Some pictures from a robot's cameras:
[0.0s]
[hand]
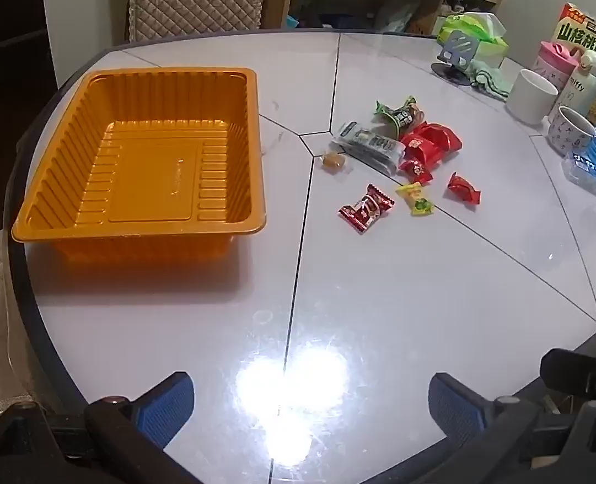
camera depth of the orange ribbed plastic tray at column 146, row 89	467 mm
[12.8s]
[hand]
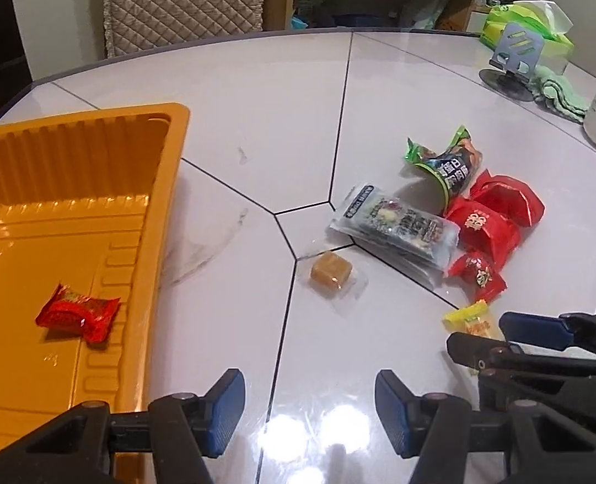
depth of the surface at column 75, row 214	290 mm
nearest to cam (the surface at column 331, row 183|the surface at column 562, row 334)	the surface at column 562, row 334
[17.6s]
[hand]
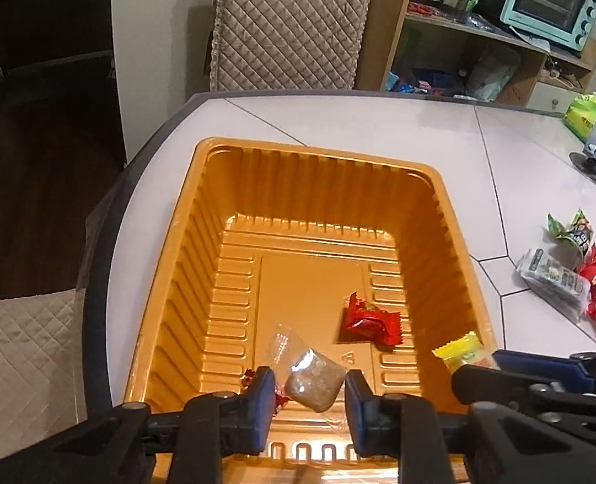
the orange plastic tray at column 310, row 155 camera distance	350 mm
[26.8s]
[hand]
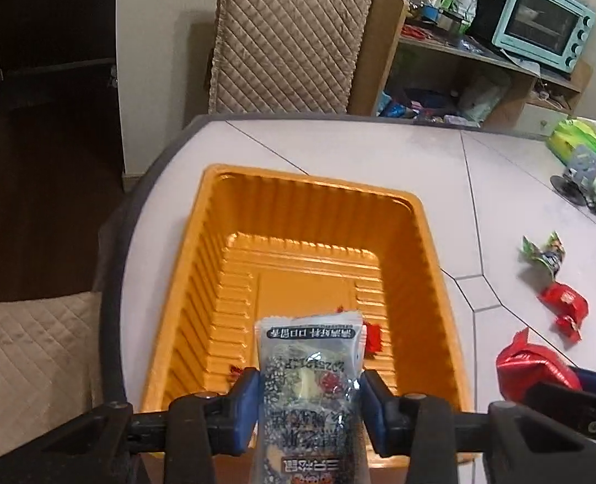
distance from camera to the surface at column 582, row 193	668 mm
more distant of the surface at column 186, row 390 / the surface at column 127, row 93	the surface at column 127, row 93
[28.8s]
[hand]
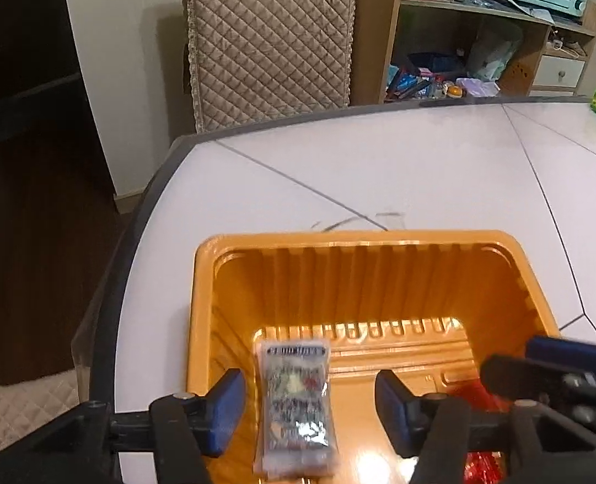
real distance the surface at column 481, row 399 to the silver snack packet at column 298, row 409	127 mm
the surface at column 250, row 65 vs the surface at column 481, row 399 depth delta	734 mm
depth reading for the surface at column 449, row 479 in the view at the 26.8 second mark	60 mm
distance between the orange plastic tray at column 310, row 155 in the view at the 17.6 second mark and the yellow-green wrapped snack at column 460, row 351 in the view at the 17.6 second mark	219 mm
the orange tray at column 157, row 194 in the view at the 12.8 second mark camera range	217 mm
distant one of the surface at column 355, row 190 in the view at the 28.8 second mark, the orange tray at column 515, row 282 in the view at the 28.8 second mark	the surface at column 355, row 190 in the view at the 28.8 second mark
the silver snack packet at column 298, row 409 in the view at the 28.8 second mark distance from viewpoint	220 mm
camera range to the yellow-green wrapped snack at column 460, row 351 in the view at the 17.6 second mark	186 mm
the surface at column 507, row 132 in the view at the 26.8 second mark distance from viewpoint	790 mm
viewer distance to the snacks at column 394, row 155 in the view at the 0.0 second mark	490 mm
